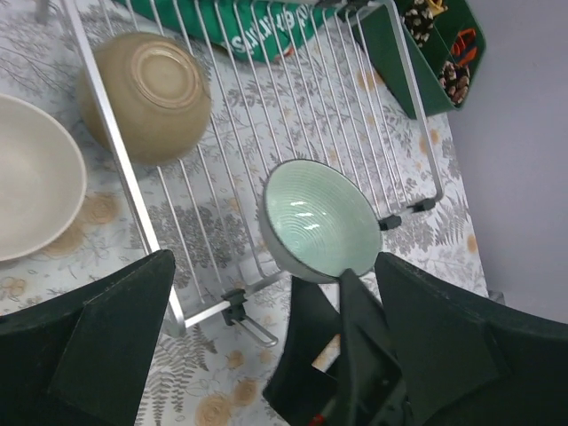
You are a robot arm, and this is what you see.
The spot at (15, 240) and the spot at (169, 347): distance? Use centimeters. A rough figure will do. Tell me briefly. Straight-line distance, the spot at (15, 240) to the spot at (169, 347): 17cm.
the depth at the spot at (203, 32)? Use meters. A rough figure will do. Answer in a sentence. From where the picture was taken, the spot at (203, 32) is about 0.36m away.
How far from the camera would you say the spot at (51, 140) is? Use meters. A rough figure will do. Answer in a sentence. The spot at (51, 140) lies at roughly 0.26m from the camera.
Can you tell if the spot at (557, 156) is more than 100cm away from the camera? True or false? false
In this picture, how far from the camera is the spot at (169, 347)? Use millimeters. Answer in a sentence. From the viewpoint of this photo, the spot at (169, 347) is 343mm away.
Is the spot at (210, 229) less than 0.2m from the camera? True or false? false
